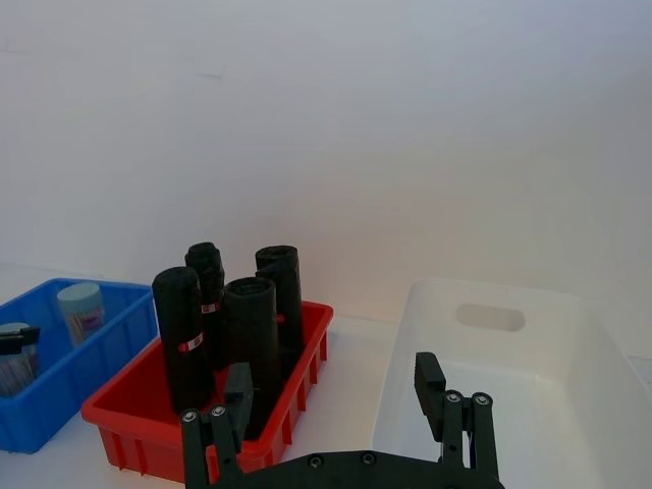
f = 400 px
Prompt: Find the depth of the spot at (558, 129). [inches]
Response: 17.7

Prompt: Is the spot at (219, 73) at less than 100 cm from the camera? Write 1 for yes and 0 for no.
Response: 1

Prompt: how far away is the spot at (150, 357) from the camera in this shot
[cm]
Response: 42.3

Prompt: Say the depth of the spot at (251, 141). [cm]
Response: 56.5

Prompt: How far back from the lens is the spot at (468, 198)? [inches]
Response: 19.9

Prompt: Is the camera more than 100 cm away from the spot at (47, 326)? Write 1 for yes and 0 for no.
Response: 0

